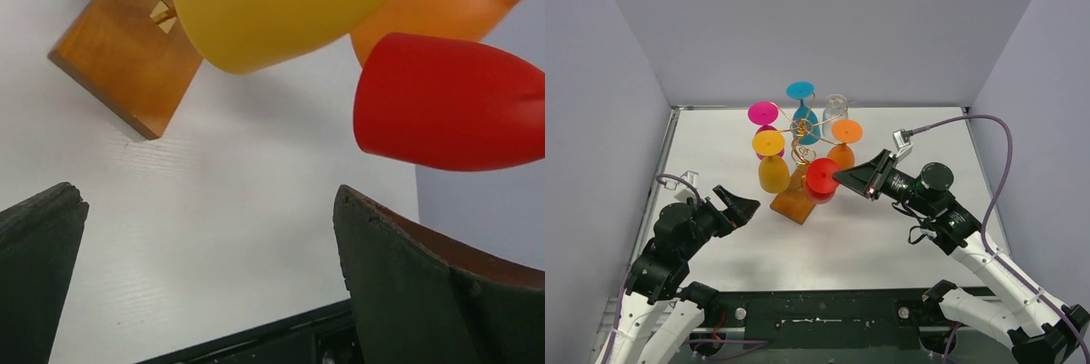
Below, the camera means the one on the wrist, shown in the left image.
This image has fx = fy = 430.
- I need the distance from the fingertips to the red bowl at <464, 104>.
(A) 10.7 cm
(B) 17.1 cm
- B
